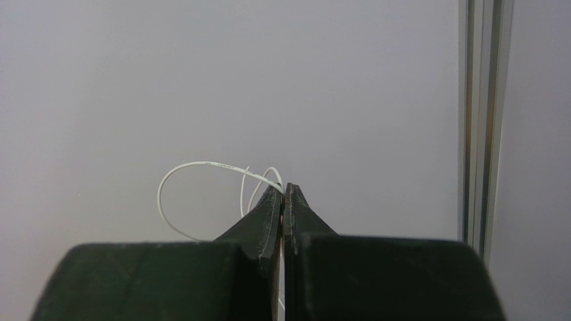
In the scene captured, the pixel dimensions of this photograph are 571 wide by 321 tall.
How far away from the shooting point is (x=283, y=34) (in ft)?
0.836

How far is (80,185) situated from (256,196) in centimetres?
17.3

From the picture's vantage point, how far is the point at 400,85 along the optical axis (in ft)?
0.987

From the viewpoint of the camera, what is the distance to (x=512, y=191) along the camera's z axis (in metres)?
0.334

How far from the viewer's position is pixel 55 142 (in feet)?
0.832

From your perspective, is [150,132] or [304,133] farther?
[304,133]

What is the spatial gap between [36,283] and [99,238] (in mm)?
89

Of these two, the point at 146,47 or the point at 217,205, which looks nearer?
the point at 146,47

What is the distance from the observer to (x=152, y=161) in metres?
0.280

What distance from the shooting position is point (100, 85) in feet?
0.794

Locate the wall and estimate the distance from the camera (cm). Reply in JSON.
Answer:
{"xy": [134, 80], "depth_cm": 24.6}

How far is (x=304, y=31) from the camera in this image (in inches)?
10.13

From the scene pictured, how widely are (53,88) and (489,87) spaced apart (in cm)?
41.3

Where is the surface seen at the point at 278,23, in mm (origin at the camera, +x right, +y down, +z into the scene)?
(-3, -119, 250)

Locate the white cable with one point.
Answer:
(201, 163)

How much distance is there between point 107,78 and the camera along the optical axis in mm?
241

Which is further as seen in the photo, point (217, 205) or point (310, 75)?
point (217, 205)

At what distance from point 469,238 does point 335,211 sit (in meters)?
0.214

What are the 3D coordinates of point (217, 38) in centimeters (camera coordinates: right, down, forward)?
(-5.5, -10.4, 24.5)
